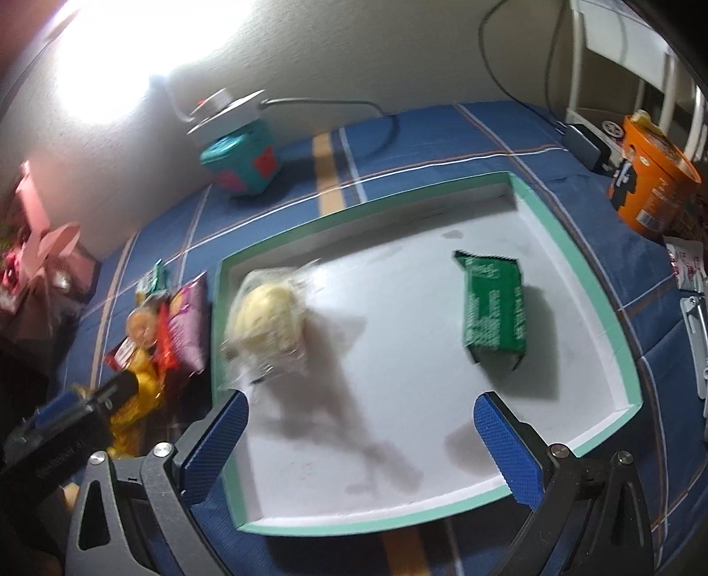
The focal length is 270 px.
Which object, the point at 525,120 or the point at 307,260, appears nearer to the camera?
the point at 307,260

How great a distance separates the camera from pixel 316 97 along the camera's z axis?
1.007 ft

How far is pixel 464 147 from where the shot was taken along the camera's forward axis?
0.28 m

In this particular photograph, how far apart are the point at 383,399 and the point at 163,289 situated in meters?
0.28

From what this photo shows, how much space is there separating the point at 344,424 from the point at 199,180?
0.45 metres

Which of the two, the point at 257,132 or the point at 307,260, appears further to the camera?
the point at 257,132

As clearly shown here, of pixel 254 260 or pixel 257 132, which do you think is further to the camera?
pixel 257 132

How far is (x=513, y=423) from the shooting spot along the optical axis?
3.14 inches

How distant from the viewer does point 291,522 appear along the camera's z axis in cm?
14.6

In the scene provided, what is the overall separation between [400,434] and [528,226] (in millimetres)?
208

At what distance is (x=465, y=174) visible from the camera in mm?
253

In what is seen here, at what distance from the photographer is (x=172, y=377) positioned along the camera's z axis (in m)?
0.18

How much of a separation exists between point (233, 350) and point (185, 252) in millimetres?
228

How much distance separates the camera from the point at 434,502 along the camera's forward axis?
5.30 inches

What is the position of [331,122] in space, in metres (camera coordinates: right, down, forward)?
(-0.042, -0.294, 0.349)

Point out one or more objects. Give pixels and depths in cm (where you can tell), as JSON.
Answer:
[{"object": "green packet", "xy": [494, 305], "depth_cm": 15.7}, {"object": "clear-wrapped yellow bun", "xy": [267, 321]}, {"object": "orange noodle cup", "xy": [654, 190]}]

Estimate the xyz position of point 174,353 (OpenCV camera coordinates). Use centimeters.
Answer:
(-15.5, 3.5, 19.0)

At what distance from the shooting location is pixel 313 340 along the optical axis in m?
0.21
